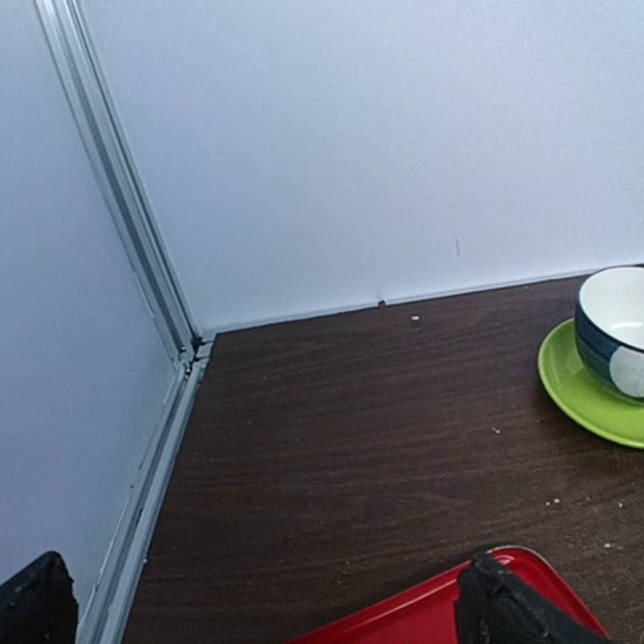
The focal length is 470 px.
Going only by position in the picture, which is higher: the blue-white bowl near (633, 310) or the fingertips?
The blue-white bowl near (633, 310) is higher in the picture.
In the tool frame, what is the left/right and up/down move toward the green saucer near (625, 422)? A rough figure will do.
The gripper should go 9 inches right and 2 inches down.
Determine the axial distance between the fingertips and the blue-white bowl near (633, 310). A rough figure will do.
8 inches or so.
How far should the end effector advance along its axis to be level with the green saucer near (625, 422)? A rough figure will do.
5 inches forward.
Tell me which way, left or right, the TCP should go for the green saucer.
For the green saucer, it's right.
